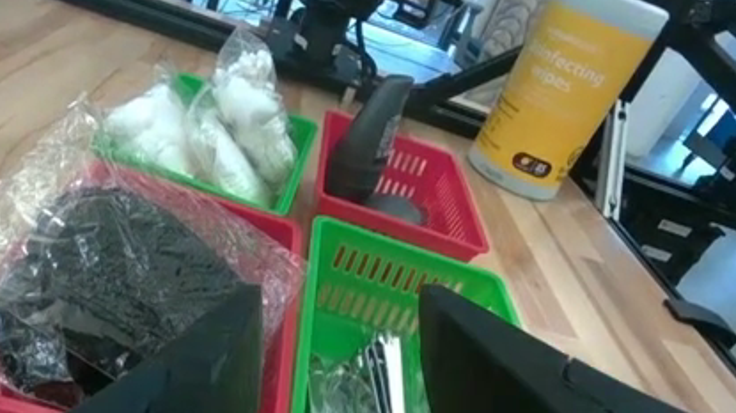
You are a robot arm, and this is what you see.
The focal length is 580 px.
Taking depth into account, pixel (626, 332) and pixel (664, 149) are 4278 millimetres apart.
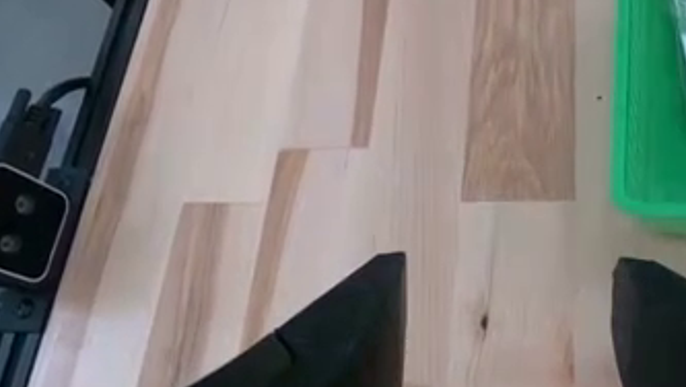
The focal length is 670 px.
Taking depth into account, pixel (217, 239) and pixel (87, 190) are 81 millimetres apart.
